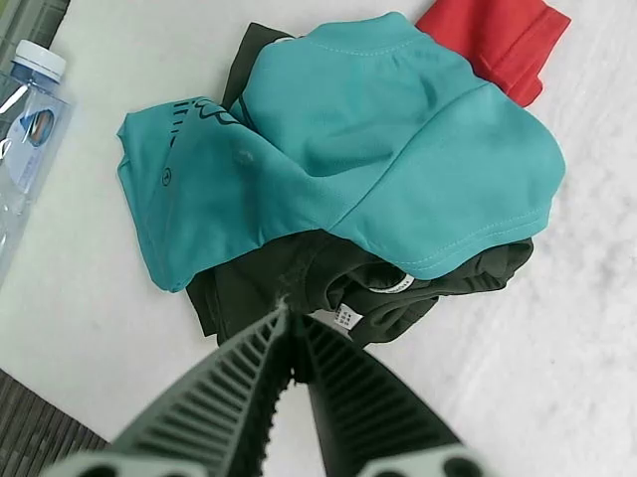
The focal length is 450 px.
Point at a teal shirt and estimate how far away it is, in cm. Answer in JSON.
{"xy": [388, 149], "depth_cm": 21.7}
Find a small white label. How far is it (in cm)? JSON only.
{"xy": [348, 317], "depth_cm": 27.1}
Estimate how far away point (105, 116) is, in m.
0.351
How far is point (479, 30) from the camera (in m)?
0.268
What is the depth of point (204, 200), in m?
0.254
